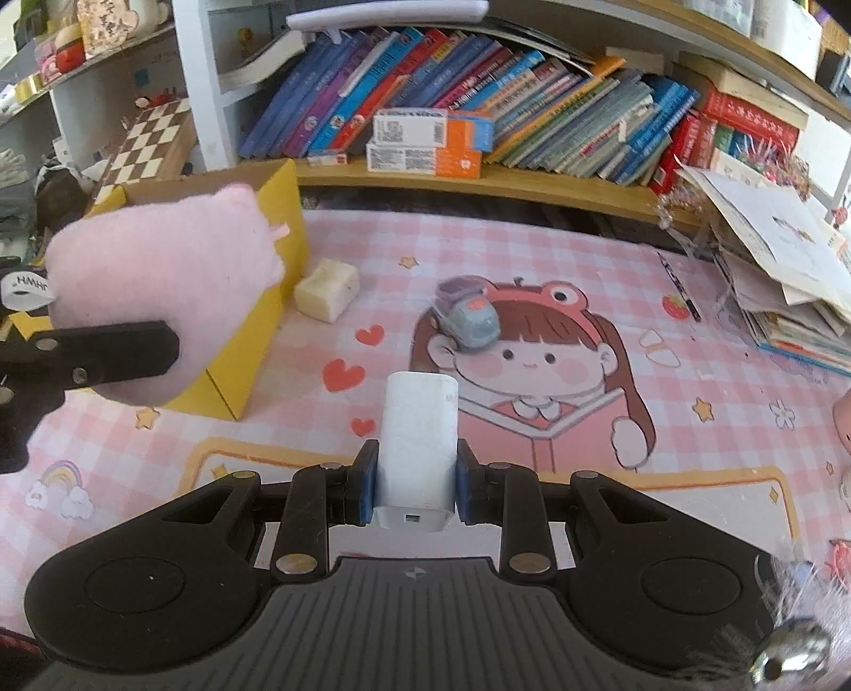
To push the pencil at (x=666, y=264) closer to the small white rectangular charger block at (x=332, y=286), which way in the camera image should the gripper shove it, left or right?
left
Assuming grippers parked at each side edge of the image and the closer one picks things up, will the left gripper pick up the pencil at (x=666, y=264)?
no
